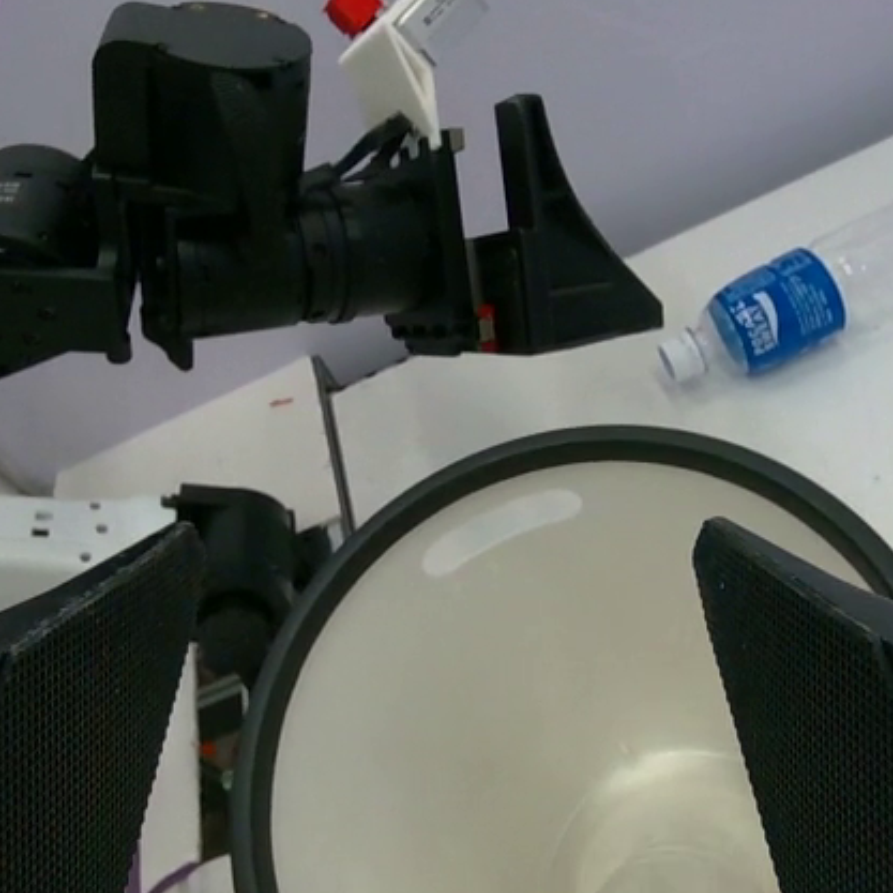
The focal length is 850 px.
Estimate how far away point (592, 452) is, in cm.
28.0
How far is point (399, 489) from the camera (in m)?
0.63
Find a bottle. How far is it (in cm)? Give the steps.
Position in the image: (883, 266)
Endpoints: (797, 249), (837, 333)
Size in pixels = √((837 - 797)² + (333 - 249)²) = 93 px
True size ≈ 5.9 cm
Depth = focal length × true size / size in pixels = 850 × 5.9 / 93 = 53.9 cm
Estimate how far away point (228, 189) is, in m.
0.29
